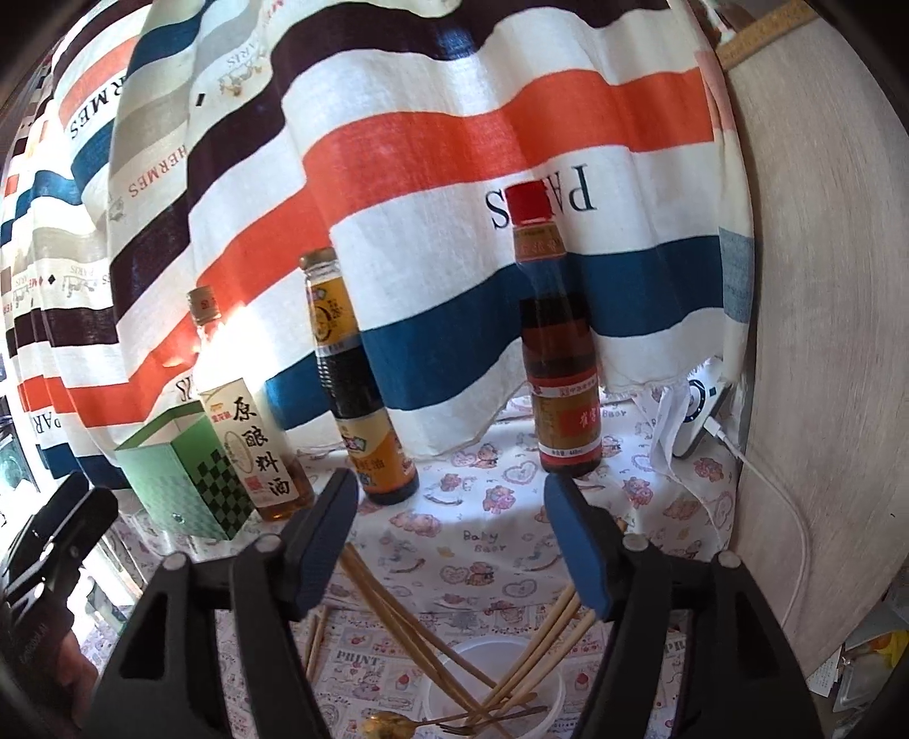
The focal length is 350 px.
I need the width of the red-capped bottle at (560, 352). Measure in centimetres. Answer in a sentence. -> The red-capped bottle at (560, 352) measures 6 centimetres across.
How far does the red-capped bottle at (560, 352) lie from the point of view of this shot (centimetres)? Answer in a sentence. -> Looking through the camera, the red-capped bottle at (560, 352) is about 27 centimetres away.
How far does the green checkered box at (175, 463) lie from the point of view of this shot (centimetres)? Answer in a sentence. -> The green checkered box at (175, 463) has a depth from the camera of 26 centimetres.
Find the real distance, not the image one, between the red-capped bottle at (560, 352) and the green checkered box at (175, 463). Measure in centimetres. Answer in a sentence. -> Going straight from the red-capped bottle at (560, 352) to the green checkered box at (175, 463) covers 38 centimetres.
